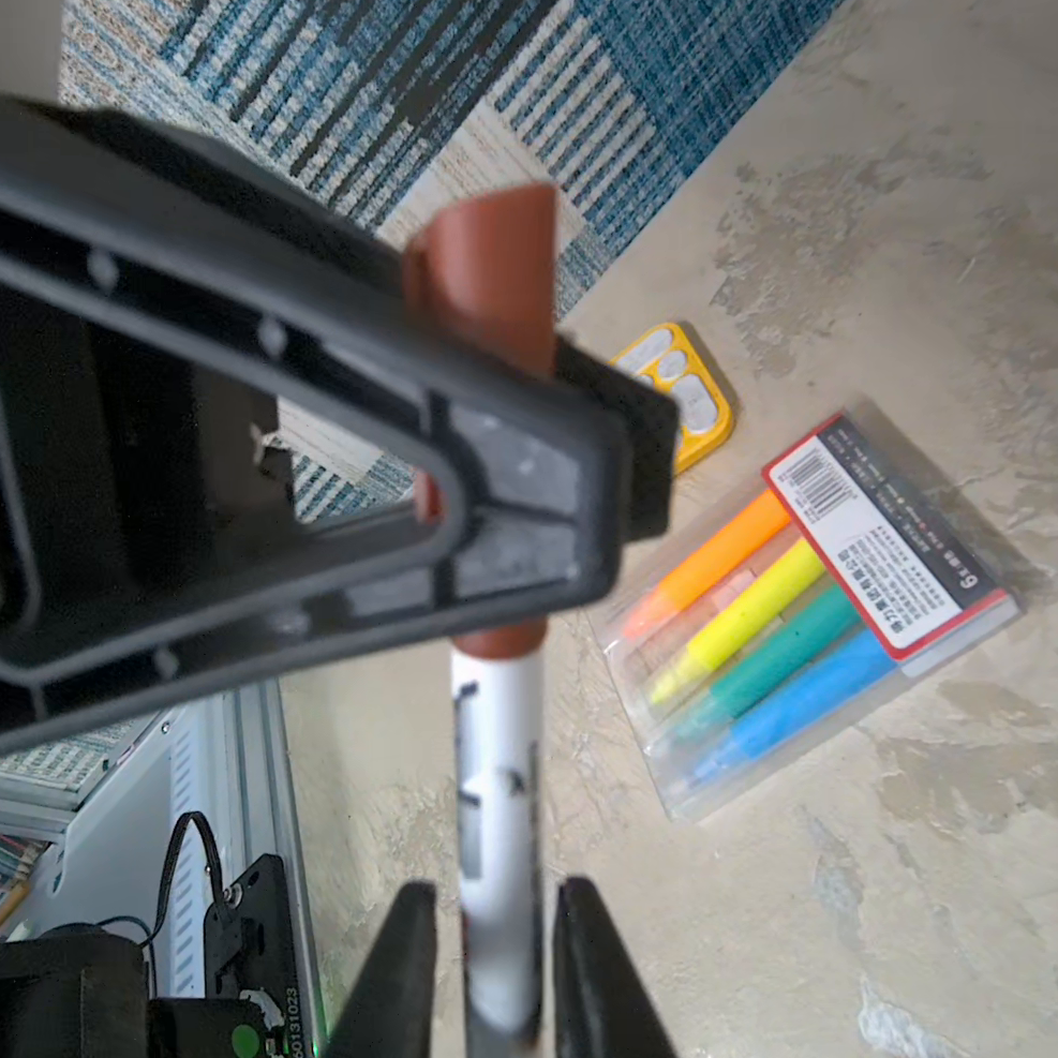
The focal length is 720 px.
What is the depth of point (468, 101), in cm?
43.9
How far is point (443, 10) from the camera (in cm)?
40.9
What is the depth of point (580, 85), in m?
0.453
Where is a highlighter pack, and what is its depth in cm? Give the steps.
Position in the image: (818, 593)
Edges: (630, 714), (934, 510)
Apparent span = √((934 − 630)² + (714 − 510)²) = 366 px
Physical span ≈ 13.4 cm
Distance from the camera = focal length × physical span / apparent span = 720 × 13.4 / 366 = 26.4 cm
